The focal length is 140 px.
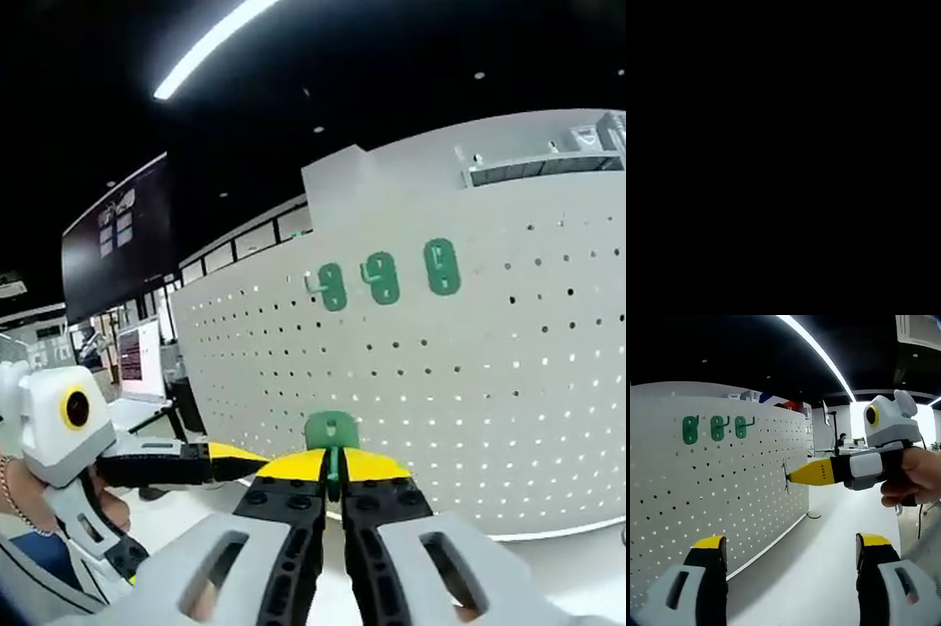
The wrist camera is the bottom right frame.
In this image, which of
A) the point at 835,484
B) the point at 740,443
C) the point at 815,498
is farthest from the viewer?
the point at 835,484

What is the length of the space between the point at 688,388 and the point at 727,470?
9.475 ft

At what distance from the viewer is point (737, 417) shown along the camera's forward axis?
24.0 cm

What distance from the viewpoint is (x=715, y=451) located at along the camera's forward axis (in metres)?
0.21

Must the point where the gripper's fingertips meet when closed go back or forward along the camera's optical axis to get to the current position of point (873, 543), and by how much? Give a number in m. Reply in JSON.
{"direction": "back", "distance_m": 0.047}

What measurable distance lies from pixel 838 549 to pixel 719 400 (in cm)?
43.6

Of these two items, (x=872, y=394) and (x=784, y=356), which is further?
(x=872, y=394)

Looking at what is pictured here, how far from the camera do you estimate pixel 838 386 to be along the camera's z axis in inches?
141.50

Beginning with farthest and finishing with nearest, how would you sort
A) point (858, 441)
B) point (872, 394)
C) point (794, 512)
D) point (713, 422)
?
point (872, 394) > point (858, 441) > point (794, 512) > point (713, 422)

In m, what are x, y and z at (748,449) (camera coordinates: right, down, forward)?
(-0.075, -0.042, 0.272)

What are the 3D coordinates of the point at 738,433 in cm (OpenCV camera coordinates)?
(-9.0, -7.1, 24.5)

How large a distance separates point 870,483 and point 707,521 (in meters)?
0.25

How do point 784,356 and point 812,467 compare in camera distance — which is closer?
point 812,467

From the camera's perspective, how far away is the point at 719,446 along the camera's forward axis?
0.708 ft

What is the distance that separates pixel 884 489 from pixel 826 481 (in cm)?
10.1

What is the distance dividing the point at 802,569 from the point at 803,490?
27.1cm

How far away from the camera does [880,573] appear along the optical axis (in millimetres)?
45

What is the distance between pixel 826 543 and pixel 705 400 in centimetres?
43.7

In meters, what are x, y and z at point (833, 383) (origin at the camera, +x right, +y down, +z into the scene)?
(1.494, -2.740, 3.507)

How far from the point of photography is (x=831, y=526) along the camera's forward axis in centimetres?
41.2

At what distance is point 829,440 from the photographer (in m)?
4.98

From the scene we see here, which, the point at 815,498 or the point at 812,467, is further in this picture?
the point at 815,498

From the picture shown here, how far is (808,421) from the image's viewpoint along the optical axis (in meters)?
4.55

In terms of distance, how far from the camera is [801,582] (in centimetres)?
21.7

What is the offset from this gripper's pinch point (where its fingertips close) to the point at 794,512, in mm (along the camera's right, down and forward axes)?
(27, 86, 311)

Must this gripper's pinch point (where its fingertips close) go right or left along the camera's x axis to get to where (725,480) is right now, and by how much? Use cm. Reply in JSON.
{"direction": "left", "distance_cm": 11.1}

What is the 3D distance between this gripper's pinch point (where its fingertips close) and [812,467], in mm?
63
